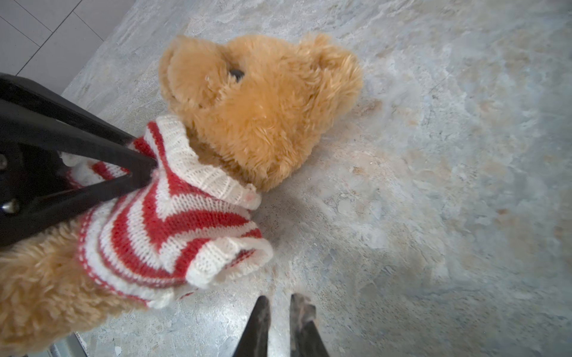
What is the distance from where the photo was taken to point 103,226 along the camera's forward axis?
0.359ft

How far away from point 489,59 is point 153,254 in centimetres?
28.1

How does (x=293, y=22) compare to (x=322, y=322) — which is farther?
(x=293, y=22)

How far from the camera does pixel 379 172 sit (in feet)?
0.541

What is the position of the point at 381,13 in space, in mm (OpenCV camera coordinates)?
(115, -182, 220)

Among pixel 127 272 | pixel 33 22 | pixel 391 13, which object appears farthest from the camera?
pixel 33 22

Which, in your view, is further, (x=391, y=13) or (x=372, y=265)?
(x=391, y=13)

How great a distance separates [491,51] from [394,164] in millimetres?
122

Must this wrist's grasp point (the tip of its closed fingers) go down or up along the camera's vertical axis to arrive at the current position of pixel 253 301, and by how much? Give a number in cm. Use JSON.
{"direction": "down", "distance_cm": 3.2}

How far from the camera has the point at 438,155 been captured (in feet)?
0.511

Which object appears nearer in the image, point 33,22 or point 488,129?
point 488,129

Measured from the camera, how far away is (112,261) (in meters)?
0.101

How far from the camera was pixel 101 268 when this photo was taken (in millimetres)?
101

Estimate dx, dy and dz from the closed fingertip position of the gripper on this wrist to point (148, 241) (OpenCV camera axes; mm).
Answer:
(-63, -27, 7)

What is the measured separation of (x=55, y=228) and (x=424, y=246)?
0.225 m

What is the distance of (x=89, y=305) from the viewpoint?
4.15 inches

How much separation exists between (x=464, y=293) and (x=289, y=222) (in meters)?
0.122

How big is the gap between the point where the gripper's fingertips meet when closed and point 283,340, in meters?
0.073

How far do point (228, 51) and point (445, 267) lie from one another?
19.0cm

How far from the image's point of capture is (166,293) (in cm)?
11.1

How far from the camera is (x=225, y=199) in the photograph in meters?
0.111

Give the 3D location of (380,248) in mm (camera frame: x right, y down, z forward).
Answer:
(77, 39, 147)

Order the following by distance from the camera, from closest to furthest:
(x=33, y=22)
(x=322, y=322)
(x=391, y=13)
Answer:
(x=322, y=322) → (x=391, y=13) → (x=33, y=22)

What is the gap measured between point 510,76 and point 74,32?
2.369 ft

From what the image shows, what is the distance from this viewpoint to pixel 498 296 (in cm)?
12.0

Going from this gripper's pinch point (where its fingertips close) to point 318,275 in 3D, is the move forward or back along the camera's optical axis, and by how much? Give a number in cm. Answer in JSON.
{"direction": "forward", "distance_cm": 6.0}

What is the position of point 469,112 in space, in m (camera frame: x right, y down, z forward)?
(0.153, -0.059, 0.159)
